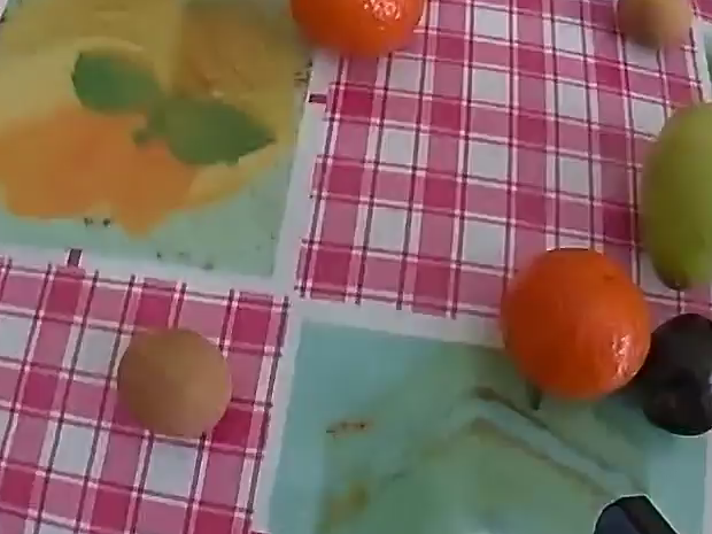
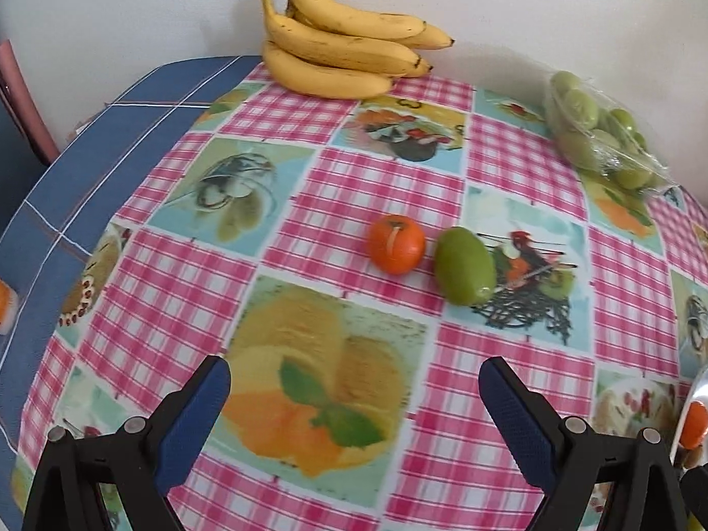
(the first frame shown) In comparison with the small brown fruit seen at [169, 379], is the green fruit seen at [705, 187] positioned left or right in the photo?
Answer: Right.
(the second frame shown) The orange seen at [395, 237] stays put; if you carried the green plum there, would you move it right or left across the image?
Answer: Left.
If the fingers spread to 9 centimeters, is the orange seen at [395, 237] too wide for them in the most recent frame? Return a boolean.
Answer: False
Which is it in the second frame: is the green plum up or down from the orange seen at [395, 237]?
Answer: Up.
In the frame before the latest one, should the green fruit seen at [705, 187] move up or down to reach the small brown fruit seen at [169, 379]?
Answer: Down.
